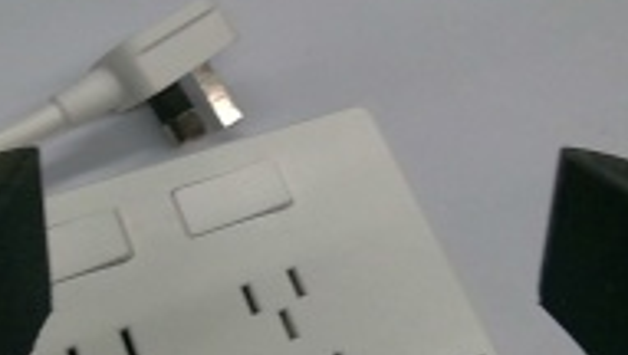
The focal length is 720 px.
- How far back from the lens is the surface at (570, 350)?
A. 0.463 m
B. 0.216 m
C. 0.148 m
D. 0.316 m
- B
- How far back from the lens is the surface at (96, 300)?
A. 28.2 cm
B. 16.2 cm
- B
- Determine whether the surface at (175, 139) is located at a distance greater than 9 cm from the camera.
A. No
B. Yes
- B
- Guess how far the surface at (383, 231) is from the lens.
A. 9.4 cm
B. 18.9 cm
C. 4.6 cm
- B
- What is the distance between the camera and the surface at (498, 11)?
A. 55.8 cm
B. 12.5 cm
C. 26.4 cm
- C
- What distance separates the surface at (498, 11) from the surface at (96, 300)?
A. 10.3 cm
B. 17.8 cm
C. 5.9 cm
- B
